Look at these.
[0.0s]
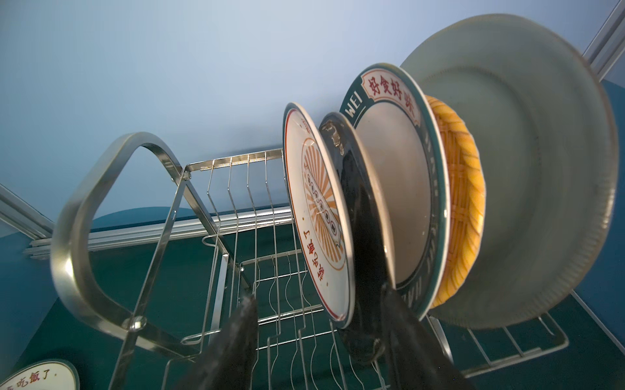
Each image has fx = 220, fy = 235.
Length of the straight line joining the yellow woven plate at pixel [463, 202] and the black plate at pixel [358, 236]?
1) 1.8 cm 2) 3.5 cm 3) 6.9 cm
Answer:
3) 6.9 cm
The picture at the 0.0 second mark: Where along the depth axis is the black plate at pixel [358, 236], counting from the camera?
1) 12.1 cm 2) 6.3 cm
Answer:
1) 12.1 cm
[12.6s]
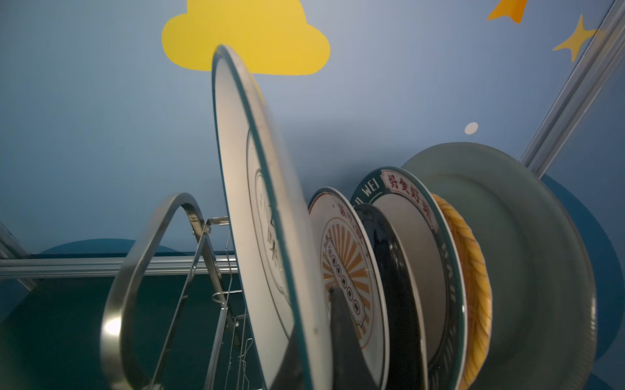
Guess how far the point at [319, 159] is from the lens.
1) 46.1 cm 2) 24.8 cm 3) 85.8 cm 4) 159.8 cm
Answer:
1) 46.1 cm
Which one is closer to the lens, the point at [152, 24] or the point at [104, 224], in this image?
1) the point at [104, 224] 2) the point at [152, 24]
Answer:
2) the point at [152, 24]
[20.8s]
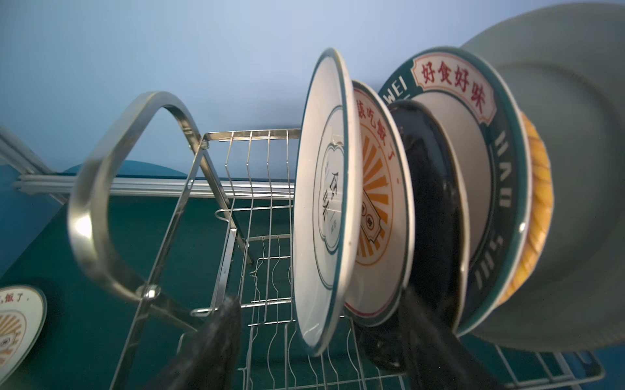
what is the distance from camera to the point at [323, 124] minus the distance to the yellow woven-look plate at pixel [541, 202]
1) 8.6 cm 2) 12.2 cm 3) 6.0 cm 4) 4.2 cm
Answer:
1) 8.6 cm
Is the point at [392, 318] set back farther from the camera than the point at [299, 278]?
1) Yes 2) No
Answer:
2) No
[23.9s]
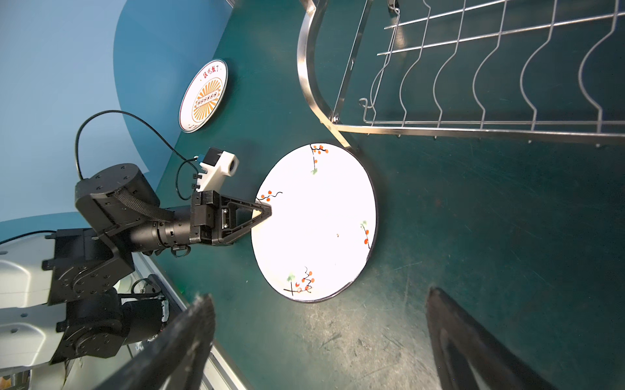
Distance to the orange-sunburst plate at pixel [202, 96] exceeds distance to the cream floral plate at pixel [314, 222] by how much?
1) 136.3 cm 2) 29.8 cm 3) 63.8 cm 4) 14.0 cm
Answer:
2) 29.8 cm
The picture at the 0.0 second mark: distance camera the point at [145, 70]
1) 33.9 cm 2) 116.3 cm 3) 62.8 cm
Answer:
1) 33.9 cm
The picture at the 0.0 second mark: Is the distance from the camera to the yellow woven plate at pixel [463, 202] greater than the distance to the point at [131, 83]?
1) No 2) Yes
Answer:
1) No
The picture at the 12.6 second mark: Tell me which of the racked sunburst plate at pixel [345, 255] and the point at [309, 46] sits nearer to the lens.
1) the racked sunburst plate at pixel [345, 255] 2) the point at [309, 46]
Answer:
1) the racked sunburst plate at pixel [345, 255]
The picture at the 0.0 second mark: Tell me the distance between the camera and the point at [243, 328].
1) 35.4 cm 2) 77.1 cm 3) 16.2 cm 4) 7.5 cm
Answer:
4) 7.5 cm
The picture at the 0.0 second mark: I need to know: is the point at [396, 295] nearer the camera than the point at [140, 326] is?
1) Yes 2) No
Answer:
1) Yes
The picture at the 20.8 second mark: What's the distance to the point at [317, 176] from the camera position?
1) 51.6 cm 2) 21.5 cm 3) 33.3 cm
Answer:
2) 21.5 cm
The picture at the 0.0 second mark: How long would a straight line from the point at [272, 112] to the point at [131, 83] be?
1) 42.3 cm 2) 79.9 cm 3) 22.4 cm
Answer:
3) 22.4 cm
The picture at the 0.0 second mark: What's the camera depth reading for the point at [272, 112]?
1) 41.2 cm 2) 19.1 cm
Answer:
1) 41.2 cm
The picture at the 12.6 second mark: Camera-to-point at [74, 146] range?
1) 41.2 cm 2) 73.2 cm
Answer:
1) 41.2 cm
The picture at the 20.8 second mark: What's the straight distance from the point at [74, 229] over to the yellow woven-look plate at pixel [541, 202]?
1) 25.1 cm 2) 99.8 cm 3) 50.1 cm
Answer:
1) 25.1 cm
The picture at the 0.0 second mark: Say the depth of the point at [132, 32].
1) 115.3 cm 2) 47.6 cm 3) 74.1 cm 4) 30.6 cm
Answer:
4) 30.6 cm
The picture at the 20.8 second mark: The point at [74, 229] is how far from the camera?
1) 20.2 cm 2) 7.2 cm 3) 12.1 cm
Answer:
3) 12.1 cm
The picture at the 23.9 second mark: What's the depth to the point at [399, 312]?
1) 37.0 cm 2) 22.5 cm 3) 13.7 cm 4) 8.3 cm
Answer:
2) 22.5 cm
